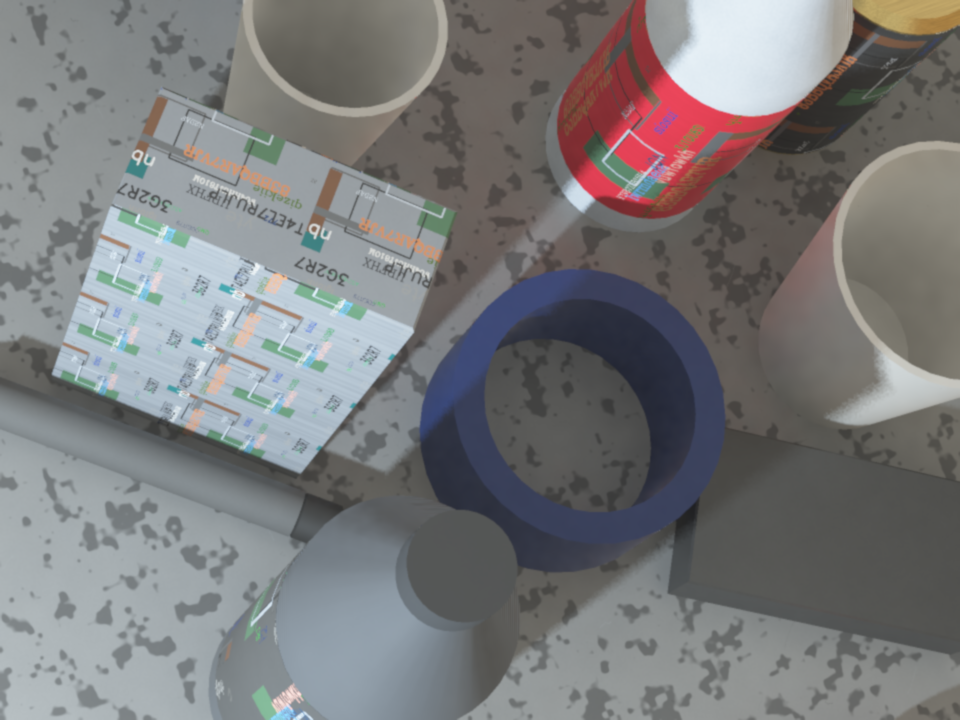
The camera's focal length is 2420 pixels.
greater camera distance (the box at pixel (247, 286), the cup at pixel (333, 68)) - the cup
point (185, 430) depth estimate - 835 mm
nearer the camera, point (449, 17) or point (133, 274) - point (133, 274)
the box at pixel (247, 286) / the cup at pixel (333, 68) distance - 190 mm
point (67, 160) depth (from camera) - 858 mm
depth to point (312, 595) - 676 mm
distance between point (312, 595) and point (67, 160) - 248 mm
depth reading for point (649, 35) - 799 mm
